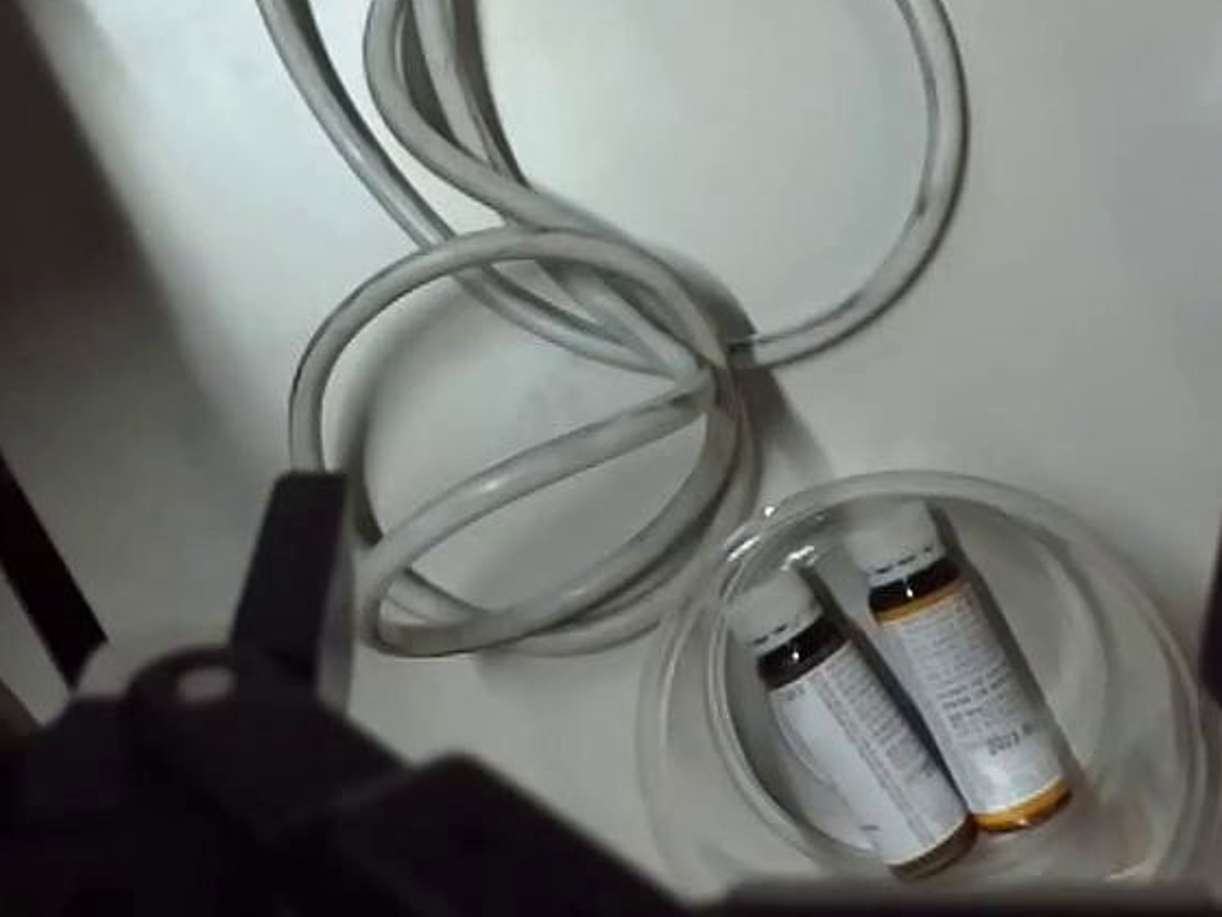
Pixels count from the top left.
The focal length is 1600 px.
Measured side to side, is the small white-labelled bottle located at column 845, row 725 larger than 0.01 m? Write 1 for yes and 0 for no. 1
